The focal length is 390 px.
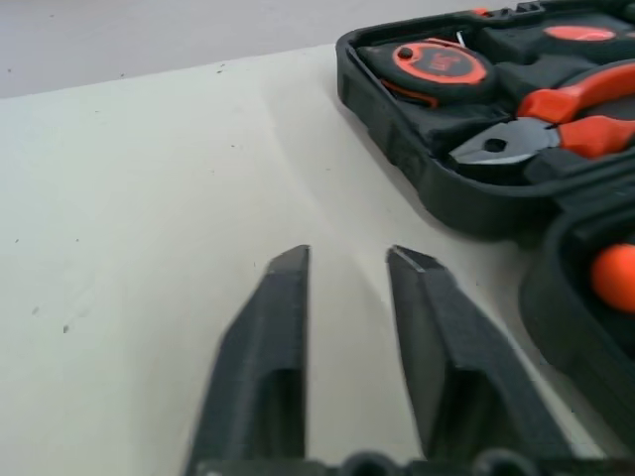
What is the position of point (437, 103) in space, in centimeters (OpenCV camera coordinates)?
(5.6, -6.4, 18.0)

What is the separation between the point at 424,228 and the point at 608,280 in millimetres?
62

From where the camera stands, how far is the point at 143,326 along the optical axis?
0.419 ft

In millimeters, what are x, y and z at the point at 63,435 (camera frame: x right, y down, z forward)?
(-69, 53, 106)

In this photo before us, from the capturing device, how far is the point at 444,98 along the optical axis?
0.589ft

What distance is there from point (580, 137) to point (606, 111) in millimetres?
30

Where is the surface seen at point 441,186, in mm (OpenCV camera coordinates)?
(46, -20, 146)

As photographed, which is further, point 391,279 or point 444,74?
point 444,74

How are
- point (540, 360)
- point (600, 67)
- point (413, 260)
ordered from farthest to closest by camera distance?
1. point (600, 67)
2. point (540, 360)
3. point (413, 260)

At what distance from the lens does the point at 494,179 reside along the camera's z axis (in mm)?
152

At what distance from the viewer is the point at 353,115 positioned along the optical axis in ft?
0.689

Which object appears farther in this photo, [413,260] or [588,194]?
[588,194]

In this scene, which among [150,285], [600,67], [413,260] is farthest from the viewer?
[600,67]

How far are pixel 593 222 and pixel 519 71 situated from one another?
10.3 cm

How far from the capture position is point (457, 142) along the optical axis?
16.2cm

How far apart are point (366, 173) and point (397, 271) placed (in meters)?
0.093

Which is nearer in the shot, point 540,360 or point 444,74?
point 540,360

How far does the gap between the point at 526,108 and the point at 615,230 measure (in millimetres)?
74

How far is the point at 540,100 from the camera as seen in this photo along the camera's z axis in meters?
0.171

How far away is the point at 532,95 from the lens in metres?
0.175

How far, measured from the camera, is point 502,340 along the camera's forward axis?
64 mm

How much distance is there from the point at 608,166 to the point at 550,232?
45 millimetres

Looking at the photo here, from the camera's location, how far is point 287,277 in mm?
77
